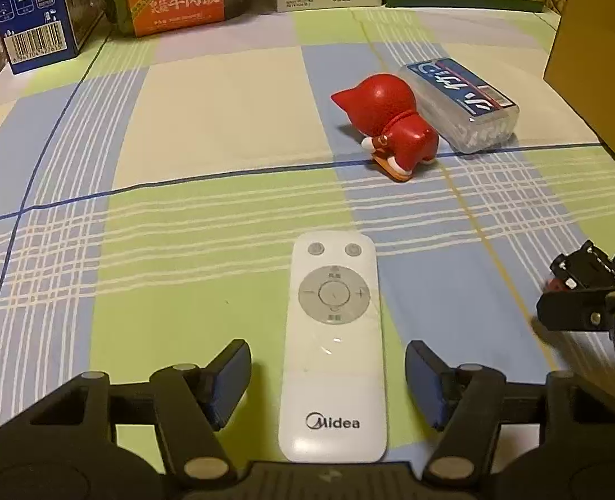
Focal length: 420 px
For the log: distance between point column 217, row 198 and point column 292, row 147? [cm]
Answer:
About 6.2 centimeters.
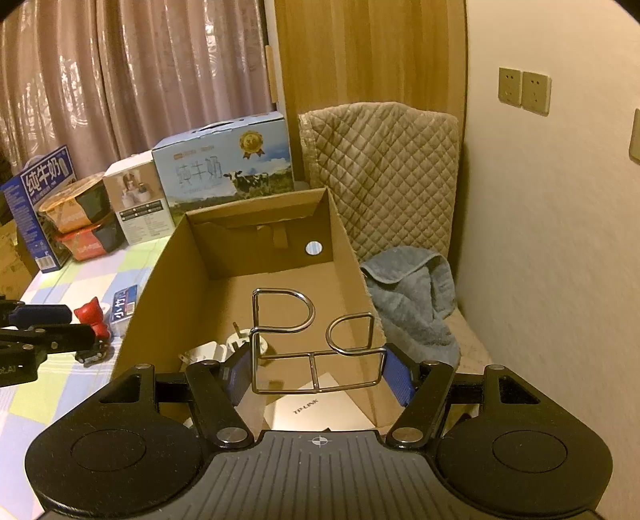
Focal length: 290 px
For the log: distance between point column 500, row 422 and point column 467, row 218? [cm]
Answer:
About 87.5 centimeters.
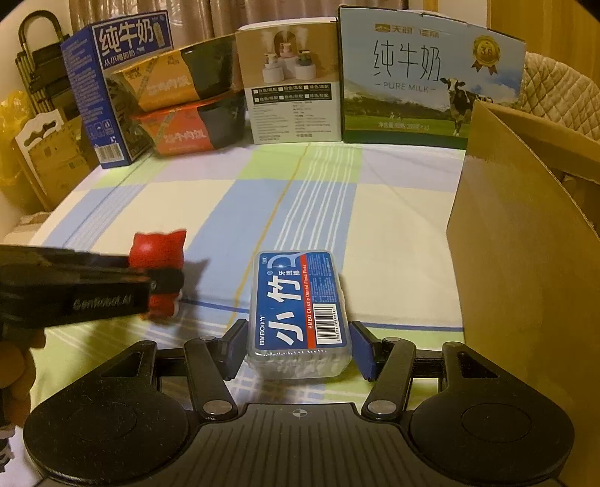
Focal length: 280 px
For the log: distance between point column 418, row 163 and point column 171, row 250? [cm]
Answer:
About 29.8 centimeters.
